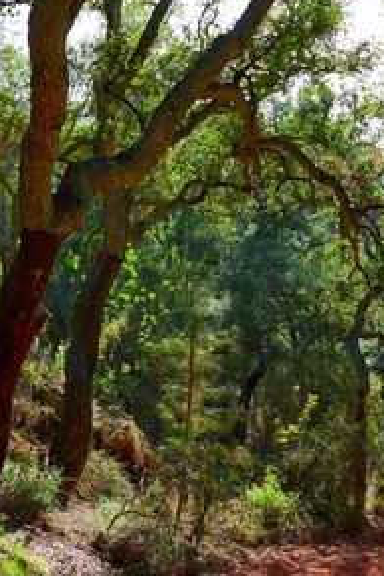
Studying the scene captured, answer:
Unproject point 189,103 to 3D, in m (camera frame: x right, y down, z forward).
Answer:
(-0.03, -1.75, 6.66)

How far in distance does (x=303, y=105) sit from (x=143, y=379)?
13198 millimetres

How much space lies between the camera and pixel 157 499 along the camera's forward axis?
8.34m

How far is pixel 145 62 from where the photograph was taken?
9.94m

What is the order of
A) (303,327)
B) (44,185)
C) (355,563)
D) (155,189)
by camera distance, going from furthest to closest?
1. (303,327)
2. (155,189)
3. (355,563)
4. (44,185)

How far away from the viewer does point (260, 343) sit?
24.7 metres

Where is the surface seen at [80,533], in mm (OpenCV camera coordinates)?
(-1218, 2619, 7877)

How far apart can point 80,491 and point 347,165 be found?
558cm

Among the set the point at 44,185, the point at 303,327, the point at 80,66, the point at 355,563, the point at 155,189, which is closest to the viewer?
the point at 44,185

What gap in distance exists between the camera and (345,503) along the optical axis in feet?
39.9

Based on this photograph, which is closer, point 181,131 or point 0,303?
point 0,303

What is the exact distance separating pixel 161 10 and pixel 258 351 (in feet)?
53.0

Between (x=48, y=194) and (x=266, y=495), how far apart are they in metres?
7.27

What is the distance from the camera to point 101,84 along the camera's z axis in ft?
32.2

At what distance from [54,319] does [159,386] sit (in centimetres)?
570

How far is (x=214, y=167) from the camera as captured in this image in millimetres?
10735

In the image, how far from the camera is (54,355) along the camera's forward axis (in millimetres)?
19512

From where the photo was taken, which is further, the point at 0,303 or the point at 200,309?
the point at 200,309

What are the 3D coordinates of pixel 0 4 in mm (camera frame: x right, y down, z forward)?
(-2311, -3434, 8221)

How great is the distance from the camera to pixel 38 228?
6094 mm

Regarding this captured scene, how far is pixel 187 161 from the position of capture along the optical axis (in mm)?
11337

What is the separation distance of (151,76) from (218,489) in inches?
217

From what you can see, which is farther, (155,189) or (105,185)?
(155,189)
